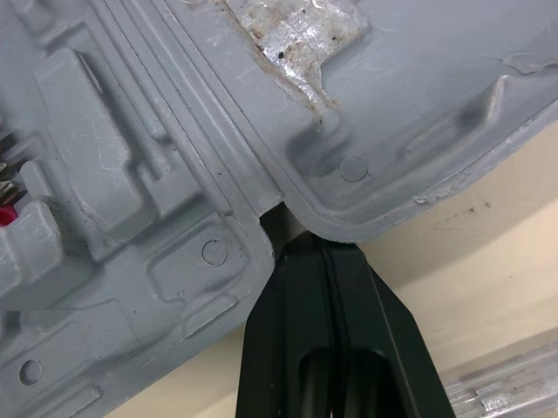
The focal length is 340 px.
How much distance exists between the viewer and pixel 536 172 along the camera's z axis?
93mm

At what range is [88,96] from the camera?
0.10m

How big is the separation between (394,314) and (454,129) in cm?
4.9

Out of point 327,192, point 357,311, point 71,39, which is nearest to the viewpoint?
point 357,311

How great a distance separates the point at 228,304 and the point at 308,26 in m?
0.08

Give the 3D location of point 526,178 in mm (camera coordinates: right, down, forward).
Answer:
(67, -8, 94)

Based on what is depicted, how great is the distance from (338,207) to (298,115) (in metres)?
0.03

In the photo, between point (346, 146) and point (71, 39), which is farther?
point (71, 39)

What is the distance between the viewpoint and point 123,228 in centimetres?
10.0

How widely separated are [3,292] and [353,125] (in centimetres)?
11.5

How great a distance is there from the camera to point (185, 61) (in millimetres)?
98

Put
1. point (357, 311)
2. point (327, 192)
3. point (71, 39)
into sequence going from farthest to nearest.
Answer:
point (71, 39)
point (327, 192)
point (357, 311)

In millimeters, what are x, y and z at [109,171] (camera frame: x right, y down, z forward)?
(-51, -11, 100)

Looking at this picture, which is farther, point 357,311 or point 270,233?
point 270,233

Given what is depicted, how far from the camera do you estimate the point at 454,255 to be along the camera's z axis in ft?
0.31

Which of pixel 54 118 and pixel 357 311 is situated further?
pixel 54 118

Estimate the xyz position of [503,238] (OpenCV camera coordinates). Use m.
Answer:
(0.061, 0.008, 0.094)

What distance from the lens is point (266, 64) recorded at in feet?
0.31

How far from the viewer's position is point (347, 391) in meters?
0.06

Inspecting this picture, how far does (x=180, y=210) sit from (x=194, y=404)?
5.7cm

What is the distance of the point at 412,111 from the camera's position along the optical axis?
0.09 m

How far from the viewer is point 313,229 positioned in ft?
0.27

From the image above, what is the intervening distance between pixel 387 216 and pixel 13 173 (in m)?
0.12
